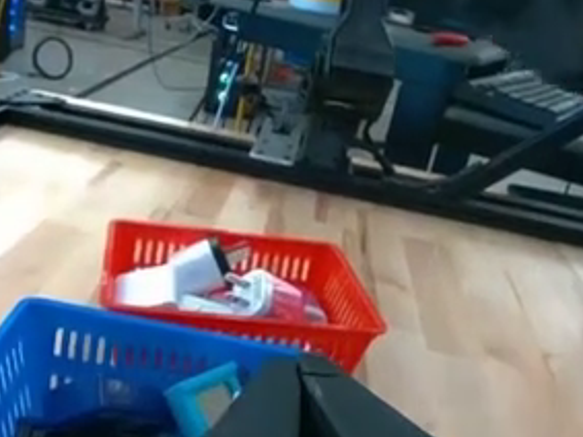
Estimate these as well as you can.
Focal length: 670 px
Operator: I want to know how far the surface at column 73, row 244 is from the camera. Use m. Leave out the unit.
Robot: 0.498
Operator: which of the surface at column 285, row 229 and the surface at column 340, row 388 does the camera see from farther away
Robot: surface at column 285, row 229
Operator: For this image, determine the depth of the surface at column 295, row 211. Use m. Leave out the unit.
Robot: 0.663
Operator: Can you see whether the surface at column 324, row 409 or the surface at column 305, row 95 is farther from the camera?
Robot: surface at column 305, row 95
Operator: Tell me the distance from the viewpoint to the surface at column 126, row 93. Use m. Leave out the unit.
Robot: 3.684
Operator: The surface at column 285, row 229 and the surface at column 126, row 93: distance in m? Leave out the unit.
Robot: 3.276
